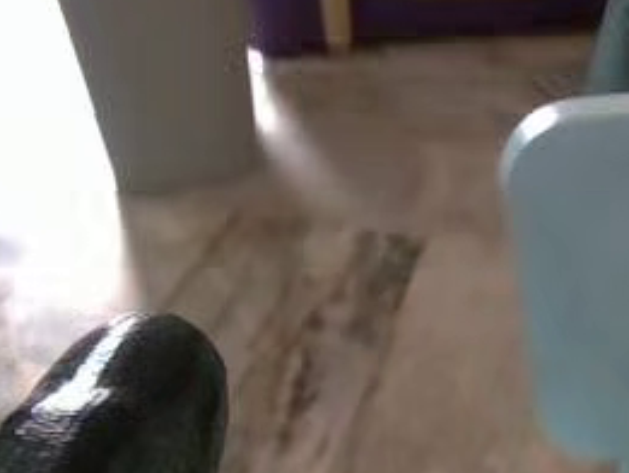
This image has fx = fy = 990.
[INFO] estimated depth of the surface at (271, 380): 1.207 metres.
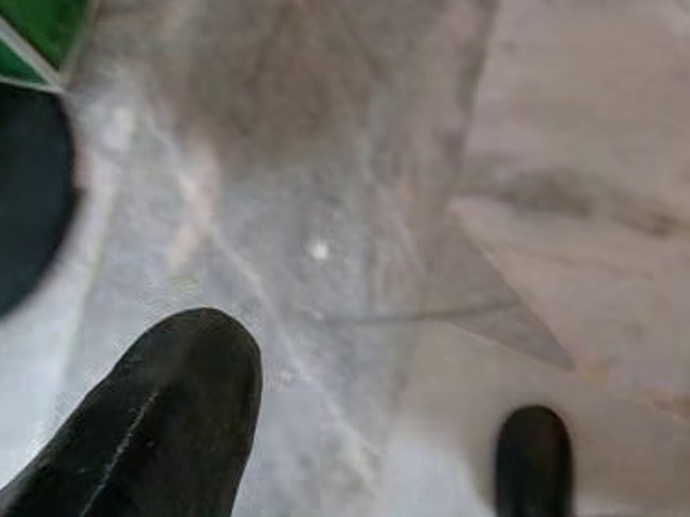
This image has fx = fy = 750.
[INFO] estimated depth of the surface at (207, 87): 0.746 metres.
